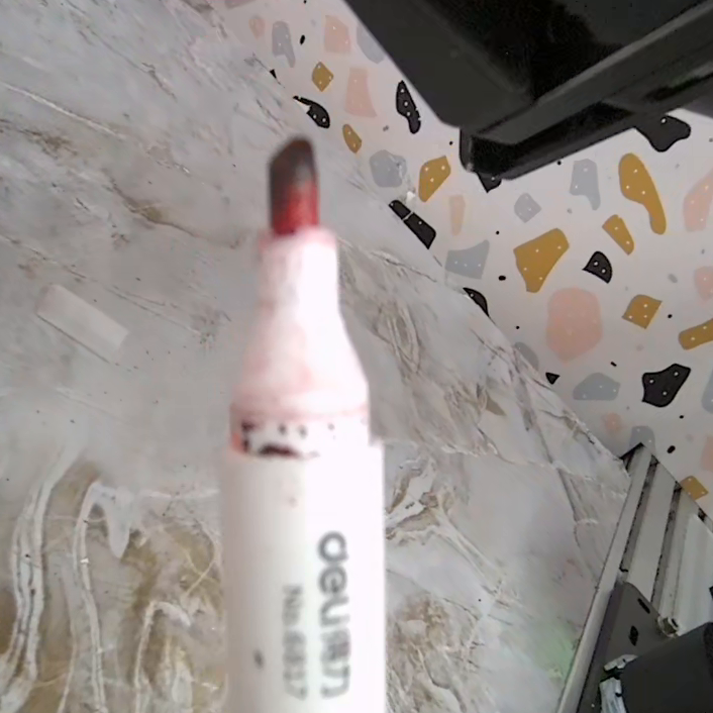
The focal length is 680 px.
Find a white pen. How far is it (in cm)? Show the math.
Pixel: (306, 599)
Edge pixels: (223, 578), (385, 575)
Apparent size = √((385 − 223)² + (578 − 575)²) = 162 px
True size ≈ 1.5 cm
Depth = focal length × true size ÷ apparent size = 680 × 1.5 ÷ 162 = 6.3 cm
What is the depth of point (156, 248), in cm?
36.6
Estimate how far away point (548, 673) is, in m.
0.359
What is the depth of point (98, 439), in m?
0.274
